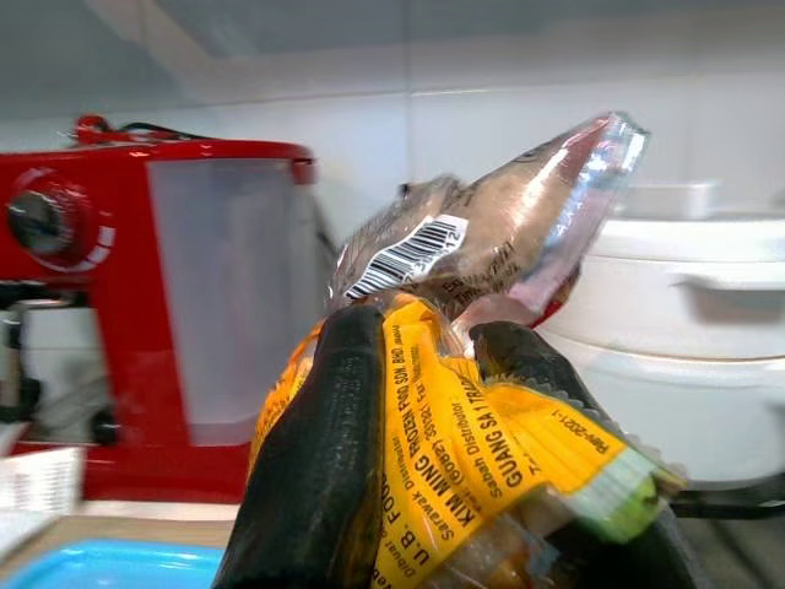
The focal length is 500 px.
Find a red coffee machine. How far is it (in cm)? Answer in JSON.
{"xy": [180, 233], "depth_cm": 34.8}
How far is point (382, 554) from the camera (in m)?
0.061
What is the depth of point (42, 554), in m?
0.342
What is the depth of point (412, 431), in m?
0.067
